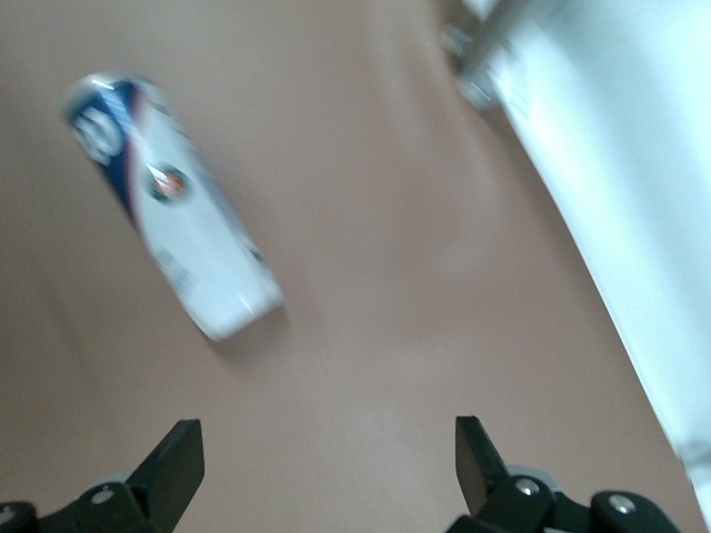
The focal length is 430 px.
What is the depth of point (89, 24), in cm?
40.1
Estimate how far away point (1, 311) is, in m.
0.366
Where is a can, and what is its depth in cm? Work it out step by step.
Position in the image: (127, 130)
Edge pixels: (133, 221), (209, 173)
Size in pixels = sqrt((209 - 133)^2 + (221 - 173)^2) = 90 px
Real size: about 6.8 cm
Distance from the camera = focal length * real size / size in pixels = 430 * 6.8 / 90 = 32.5 cm
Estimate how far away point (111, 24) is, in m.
0.405
